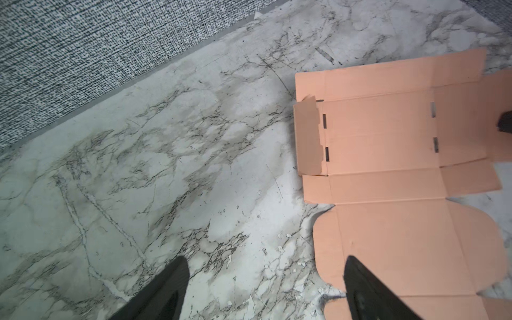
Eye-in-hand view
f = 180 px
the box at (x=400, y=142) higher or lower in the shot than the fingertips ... higher
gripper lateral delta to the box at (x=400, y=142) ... right: 7.7 inches
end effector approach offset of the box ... 6.8 inches
